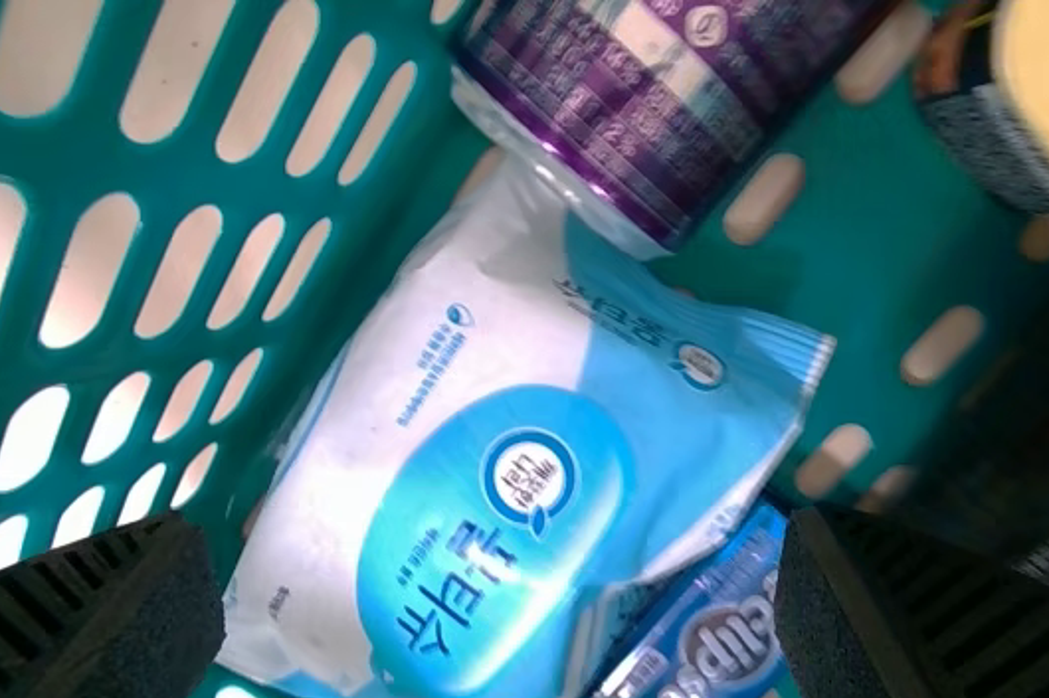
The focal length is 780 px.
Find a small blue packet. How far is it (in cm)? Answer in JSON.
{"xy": [701, 665], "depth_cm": 19.4}
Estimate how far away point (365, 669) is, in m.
0.179
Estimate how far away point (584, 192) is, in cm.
13.1
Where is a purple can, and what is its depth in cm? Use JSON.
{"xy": [664, 109], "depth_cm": 12.4}
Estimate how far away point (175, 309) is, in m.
0.130
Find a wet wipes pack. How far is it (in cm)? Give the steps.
Position in the image: (426, 416)
Opposite edges: (325, 376), (656, 582)
Apparent span = √((656 − 325)² + (582 − 376)²) = 390 px
Physical span ≈ 8.5 cm
Distance = focal length × physical span / apparent span = 780 × 8.5 / 390 = 17.0 cm
